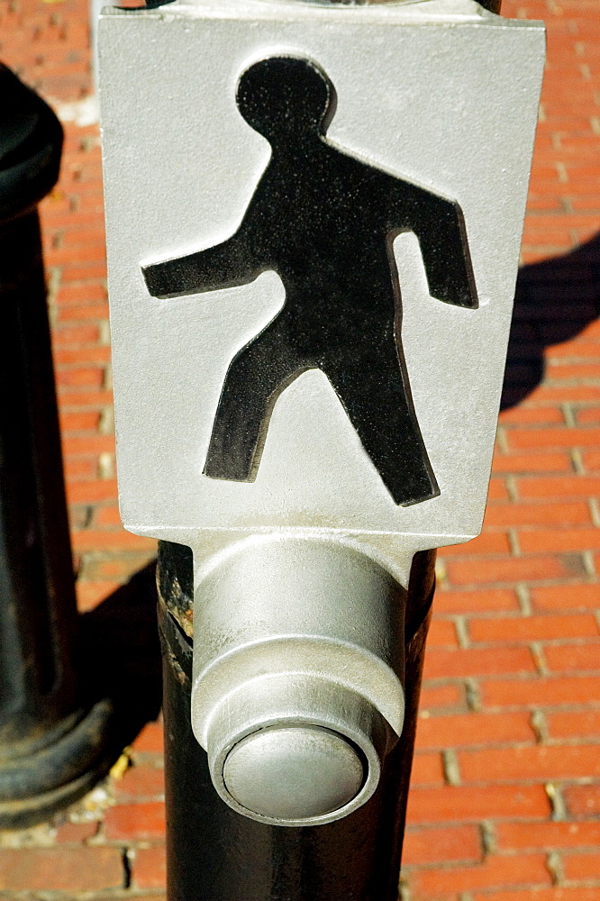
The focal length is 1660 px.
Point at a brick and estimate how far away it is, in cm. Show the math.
Location: (476, 803)
Endpoints: (409, 806), (548, 801)
Size in pixels = √((548 − 409)² + (806 − 801)²) = 139 px
Real size ≈ 19.0 cm
Depth = focal length × real size / size in pixels = 1660 × 19.0 / 139 = 226.9 cm
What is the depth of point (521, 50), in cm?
102.6
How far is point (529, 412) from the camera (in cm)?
298.8
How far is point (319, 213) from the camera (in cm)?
107.2
